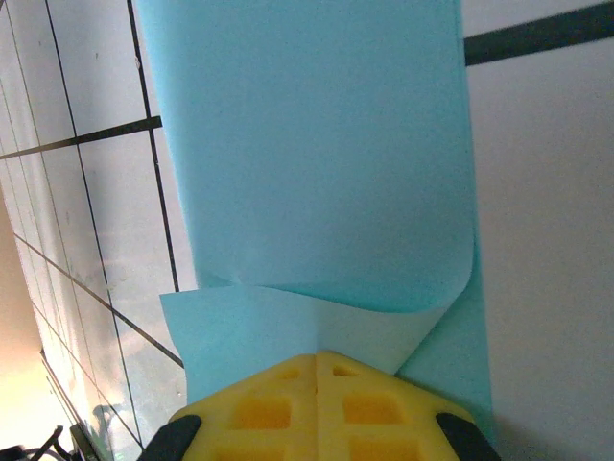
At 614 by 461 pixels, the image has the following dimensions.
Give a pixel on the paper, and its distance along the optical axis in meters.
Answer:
(317, 144), 0.080 meters

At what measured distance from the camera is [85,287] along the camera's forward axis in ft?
0.89

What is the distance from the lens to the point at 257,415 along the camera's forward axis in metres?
0.07

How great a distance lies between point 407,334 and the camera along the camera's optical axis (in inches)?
2.89

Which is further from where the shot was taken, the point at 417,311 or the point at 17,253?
the point at 17,253

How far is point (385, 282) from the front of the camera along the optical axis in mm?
75

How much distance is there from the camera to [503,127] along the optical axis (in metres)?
0.05

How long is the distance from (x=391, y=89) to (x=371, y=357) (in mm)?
54

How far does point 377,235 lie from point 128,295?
17.0 cm

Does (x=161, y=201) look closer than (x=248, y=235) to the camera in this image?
No

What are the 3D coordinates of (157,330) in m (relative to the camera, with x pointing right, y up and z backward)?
(-0.071, -0.046, -0.179)

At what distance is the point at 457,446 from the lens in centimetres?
5.5

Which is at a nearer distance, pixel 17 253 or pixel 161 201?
pixel 161 201

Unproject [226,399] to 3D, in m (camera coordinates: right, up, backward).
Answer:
(-0.015, -0.030, -0.069)

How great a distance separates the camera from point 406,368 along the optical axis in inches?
2.98

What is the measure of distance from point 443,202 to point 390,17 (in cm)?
3.2

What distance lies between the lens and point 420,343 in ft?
0.23

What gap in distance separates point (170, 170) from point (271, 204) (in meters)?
0.06
